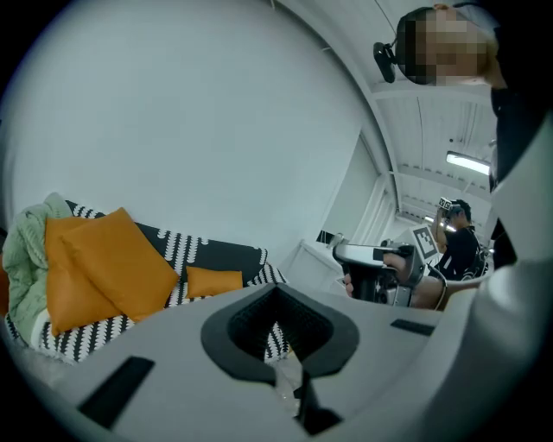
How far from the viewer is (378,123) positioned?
138.7cm

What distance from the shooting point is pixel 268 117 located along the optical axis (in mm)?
779

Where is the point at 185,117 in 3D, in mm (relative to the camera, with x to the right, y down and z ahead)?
(-519, -580, 531)

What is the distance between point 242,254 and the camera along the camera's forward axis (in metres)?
0.950

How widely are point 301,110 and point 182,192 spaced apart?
42.96 inches

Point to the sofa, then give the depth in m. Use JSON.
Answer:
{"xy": [224, 251], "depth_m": 0.862}

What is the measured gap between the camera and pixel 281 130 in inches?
34.02

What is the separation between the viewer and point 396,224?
12.083 ft

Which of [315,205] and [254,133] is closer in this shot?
[254,133]

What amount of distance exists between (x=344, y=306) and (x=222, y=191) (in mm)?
861

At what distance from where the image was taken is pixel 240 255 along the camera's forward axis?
36.92 inches

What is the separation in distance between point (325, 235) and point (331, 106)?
64.69 inches

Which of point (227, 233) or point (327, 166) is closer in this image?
point (227, 233)

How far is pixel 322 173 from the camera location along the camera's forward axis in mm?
1226

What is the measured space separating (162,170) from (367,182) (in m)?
3.027

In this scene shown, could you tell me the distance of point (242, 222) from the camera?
93.6 centimetres

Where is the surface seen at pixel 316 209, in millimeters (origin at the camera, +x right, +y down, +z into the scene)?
(415, -115, 1338)

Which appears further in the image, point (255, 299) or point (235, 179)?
point (235, 179)
